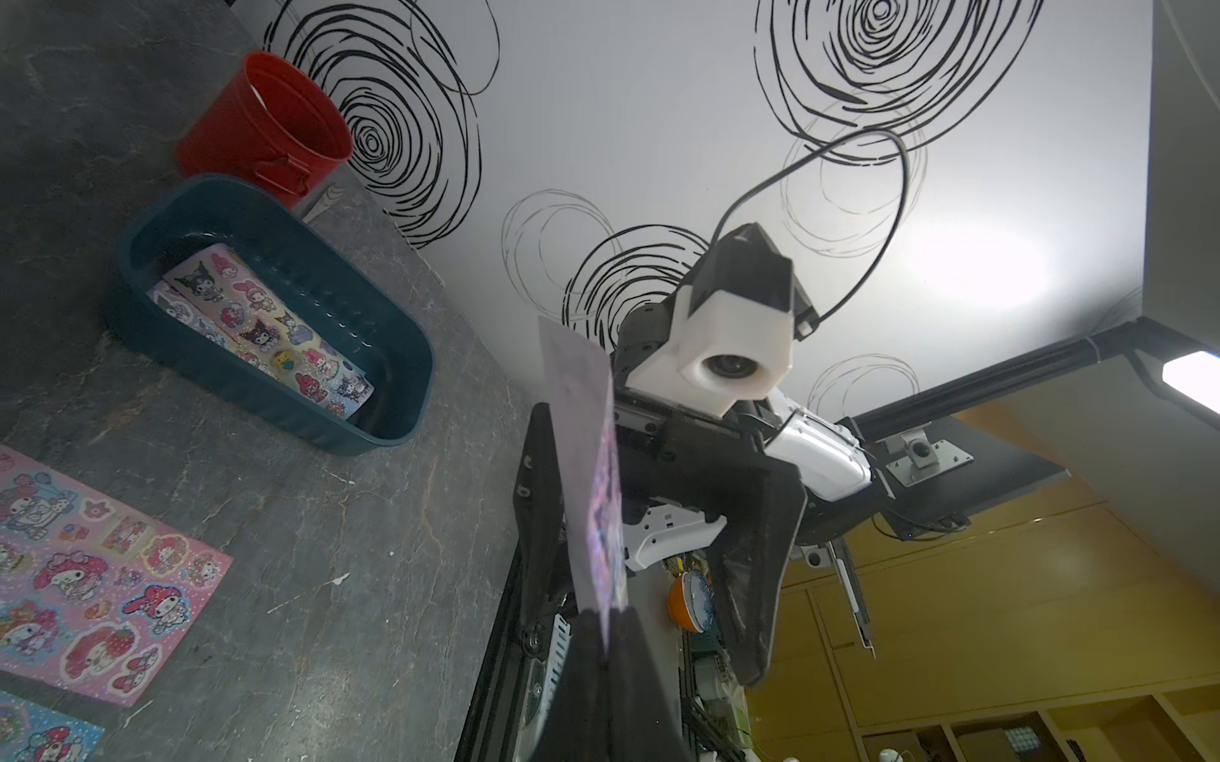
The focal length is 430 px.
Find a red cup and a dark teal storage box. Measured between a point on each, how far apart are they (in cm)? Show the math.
Red cup: pixel (273, 136), depth ≈ 36.7 cm
Dark teal storage box: pixel (218, 210), depth ≈ 36.9 cm
Difference across the image ≈ 7.7 cm
Depth difference = 36.9 - 36.7 = 0.2 cm
Total distance = sqrt(difference across the image^2 + depth difference^2) = sqrt(7.7^2 + 0.2^2) = 7.7 cm
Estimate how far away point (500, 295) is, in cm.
73.6
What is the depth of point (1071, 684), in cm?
227.6
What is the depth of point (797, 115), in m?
0.570
